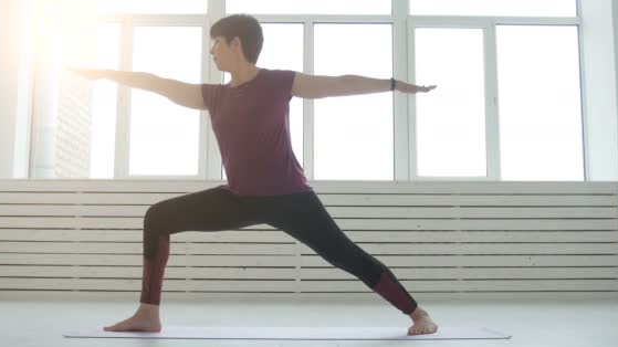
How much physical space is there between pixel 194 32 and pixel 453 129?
222cm

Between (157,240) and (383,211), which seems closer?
(157,240)

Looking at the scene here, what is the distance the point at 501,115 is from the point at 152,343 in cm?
354

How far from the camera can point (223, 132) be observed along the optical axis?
2.07 m

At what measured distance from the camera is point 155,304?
2135mm

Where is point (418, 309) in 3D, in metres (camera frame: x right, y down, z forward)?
(0.42, 0.52, 2.19)

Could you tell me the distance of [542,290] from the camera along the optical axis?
4.03 metres

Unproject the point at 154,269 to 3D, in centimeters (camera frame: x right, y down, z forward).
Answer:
(-57, 35, 211)

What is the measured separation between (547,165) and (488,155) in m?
0.51

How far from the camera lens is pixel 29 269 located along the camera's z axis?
3.98m

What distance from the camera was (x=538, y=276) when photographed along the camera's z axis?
13.2 ft

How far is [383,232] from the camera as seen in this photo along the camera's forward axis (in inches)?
160

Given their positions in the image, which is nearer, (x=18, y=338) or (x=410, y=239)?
(x=18, y=338)

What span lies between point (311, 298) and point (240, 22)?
2.36m

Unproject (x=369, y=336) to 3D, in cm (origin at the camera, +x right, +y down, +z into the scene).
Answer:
(23, 61, 215)

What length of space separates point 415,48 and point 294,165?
9.19ft

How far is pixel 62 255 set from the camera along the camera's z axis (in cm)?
400

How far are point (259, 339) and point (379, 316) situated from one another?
1151mm

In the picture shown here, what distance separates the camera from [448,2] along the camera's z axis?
4638 mm

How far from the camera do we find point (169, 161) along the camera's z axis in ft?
14.7

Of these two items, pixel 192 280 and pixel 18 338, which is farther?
pixel 192 280
